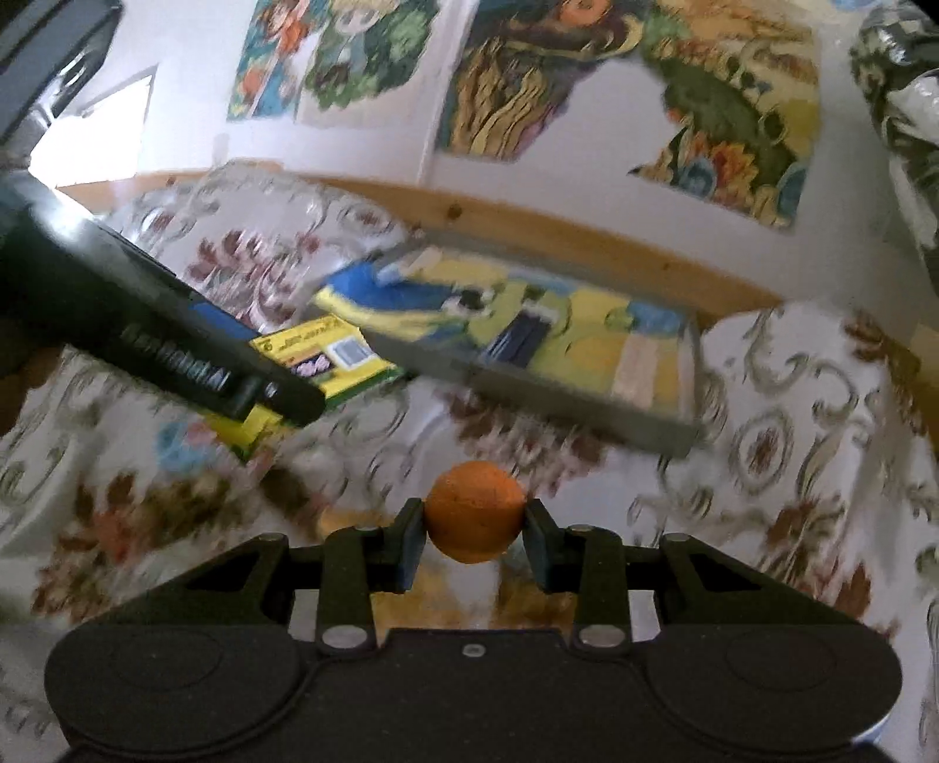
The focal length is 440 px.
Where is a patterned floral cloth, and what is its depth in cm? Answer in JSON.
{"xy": [810, 478], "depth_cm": 21.0}
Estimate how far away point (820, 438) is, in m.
0.225
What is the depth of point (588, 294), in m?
0.507
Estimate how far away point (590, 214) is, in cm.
55.0
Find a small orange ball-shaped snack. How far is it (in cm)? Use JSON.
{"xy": [474, 507], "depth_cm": 13.3}
